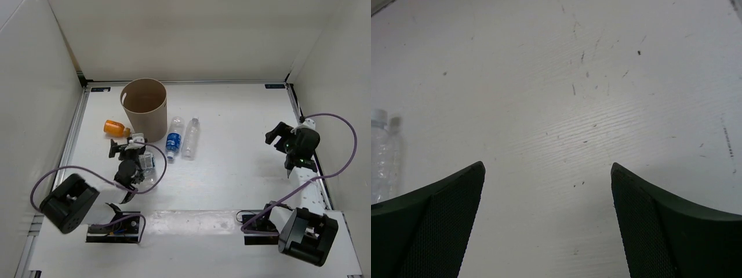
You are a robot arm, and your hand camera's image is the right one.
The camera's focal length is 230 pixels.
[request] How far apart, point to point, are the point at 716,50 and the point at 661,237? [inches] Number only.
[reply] 9.5
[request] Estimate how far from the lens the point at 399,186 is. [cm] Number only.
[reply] 37.2
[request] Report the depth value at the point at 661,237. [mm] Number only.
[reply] 76
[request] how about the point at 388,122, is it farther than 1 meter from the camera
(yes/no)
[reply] No.
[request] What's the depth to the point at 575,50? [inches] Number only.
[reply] 11.5
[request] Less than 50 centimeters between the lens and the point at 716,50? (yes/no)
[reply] Yes.
